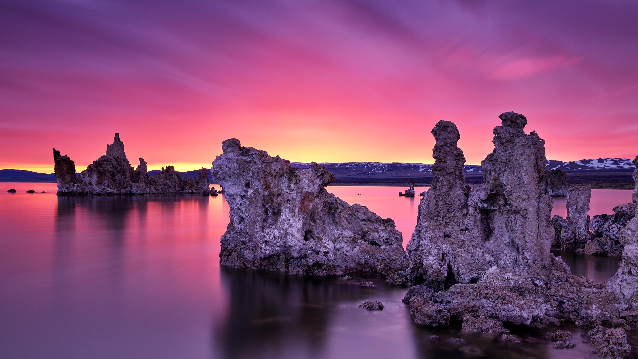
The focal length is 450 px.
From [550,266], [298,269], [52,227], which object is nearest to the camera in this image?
[550,266]

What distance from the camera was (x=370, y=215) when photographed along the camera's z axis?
19.4m

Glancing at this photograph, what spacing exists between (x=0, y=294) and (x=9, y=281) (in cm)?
212

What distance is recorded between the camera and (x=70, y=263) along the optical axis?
2024 centimetres

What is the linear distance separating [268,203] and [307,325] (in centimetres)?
705

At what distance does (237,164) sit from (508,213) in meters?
10.2

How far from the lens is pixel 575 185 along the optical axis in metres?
23.8

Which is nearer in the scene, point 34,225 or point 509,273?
point 509,273

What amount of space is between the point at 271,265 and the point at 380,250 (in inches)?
170

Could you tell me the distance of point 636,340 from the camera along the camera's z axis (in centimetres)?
982

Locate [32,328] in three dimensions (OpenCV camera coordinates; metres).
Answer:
(-7.27, 3.77, 11.21)

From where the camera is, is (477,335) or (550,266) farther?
(550,266)

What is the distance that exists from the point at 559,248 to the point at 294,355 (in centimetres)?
1915

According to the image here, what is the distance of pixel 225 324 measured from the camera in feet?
39.0

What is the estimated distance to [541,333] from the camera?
1049 cm

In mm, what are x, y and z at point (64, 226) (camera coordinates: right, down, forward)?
(-20080, 3728, 34935)

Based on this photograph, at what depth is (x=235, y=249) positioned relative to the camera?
19.2m

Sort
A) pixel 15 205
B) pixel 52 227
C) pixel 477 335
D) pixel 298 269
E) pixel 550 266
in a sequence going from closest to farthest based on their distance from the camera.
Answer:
pixel 477 335 < pixel 550 266 < pixel 298 269 < pixel 52 227 < pixel 15 205

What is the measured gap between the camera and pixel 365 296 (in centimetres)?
1418

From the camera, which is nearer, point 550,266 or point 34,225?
point 550,266

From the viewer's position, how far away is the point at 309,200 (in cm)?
1769

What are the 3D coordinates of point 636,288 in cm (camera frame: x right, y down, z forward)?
(737, 255, 1094)

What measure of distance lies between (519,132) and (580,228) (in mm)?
13708
